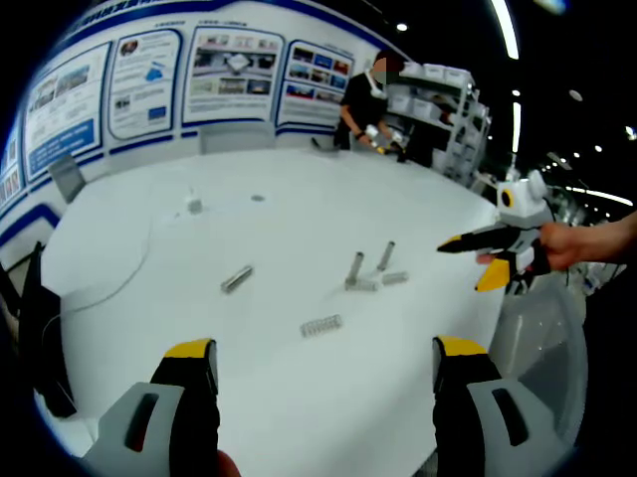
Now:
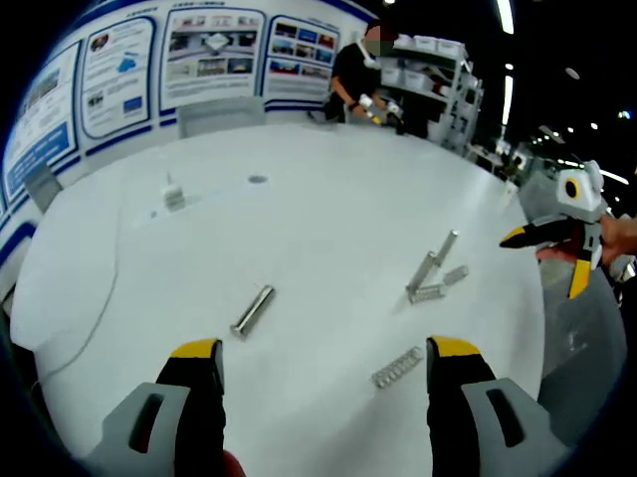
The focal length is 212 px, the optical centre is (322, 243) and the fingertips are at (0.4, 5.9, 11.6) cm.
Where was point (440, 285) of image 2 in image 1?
[376, 282]
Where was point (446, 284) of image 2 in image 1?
[382, 282]
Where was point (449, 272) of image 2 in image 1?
[388, 274]
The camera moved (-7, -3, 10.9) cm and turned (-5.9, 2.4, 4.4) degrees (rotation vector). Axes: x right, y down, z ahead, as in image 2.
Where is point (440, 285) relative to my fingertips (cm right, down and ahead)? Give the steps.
Match in image 1: (376, 282)
Lens distortion: too large to triangulate
Depth by eye: about 22.8 cm
Right of the camera: about 14.6 cm
Down from the camera: about 5.2 cm
From the fingertips = (right, down, depth) - fingertips = (14.6, 5.2, 22.8) - (0.4, 5.9, 11.6) = (14.2, -0.7, 11.2) cm
Between the fingers? no
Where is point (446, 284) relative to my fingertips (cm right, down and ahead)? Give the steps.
Match in image 1: (382, 282)
Lens distortion: too large to triangulate
Depth by eye: about 24.2 cm
Right of the camera: about 16.5 cm
Down from the camera: about 5.5 cm
From the fingertips = (right, down, depth) - fingertips = (16.5, 5.5, 24.2) - (0.4, 5.9, 11.6) = (16.1, -0.4, 12.6) cm
Between the fingers? no
